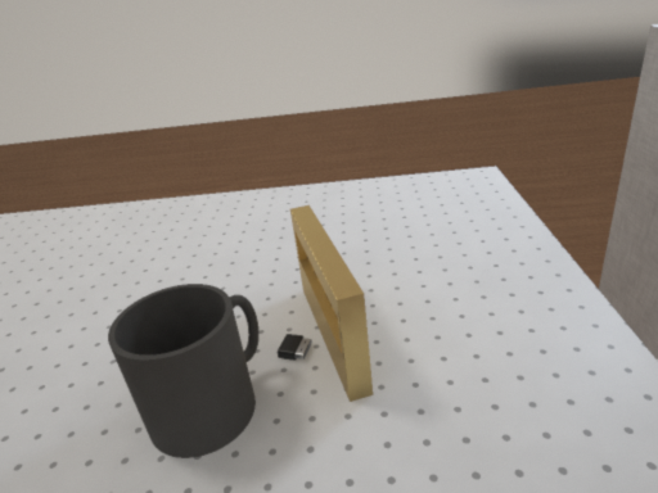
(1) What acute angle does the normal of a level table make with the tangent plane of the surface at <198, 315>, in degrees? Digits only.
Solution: 0
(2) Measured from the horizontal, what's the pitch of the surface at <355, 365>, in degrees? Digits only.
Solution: 90
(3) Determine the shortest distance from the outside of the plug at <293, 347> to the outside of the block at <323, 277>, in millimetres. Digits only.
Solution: 12
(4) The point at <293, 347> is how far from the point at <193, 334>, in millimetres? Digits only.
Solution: 97
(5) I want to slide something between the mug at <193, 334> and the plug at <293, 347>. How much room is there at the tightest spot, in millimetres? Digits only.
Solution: 26
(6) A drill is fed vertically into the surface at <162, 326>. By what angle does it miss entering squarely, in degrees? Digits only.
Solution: 90
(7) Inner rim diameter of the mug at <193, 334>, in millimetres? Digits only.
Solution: 85
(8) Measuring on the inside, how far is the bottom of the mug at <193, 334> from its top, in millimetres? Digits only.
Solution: 101
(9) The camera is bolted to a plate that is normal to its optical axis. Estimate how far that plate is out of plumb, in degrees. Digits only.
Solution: 29
